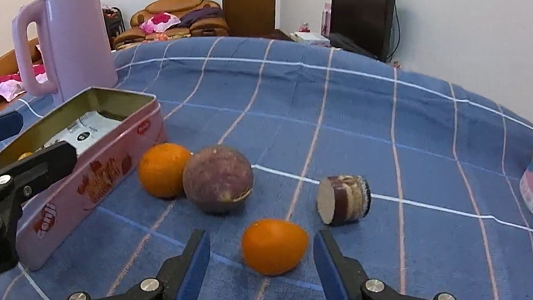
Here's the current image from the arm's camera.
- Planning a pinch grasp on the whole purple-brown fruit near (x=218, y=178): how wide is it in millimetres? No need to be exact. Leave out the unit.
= 46
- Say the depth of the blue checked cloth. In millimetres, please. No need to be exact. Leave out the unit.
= 241
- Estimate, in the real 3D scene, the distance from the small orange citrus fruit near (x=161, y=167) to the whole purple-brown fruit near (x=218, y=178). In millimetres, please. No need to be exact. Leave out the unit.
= 51
